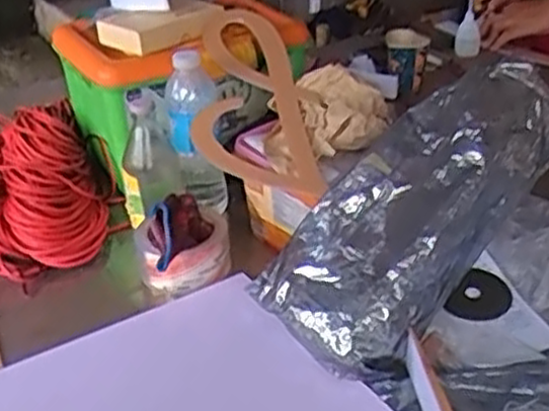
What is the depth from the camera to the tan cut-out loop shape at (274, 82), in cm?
90.6
